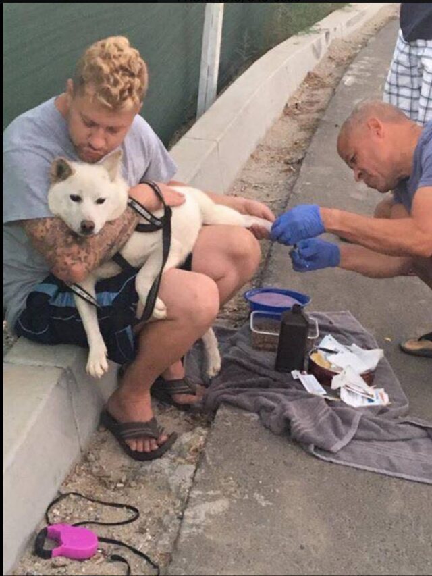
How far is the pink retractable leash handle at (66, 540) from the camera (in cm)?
227.5
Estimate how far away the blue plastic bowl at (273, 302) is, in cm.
343.9
